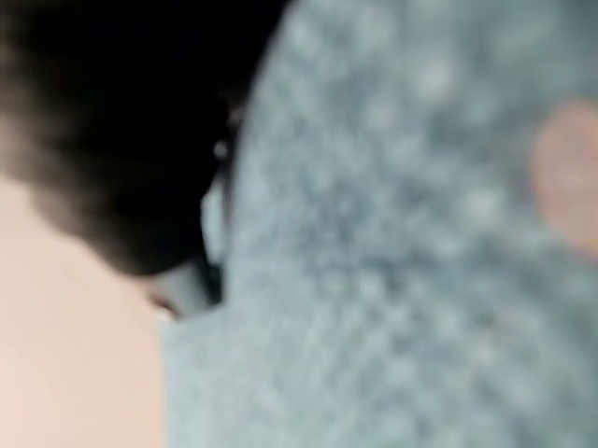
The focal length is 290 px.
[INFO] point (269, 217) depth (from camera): 10 centimetres
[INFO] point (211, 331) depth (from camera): 12 centimetres
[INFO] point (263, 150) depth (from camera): 10 centimetres
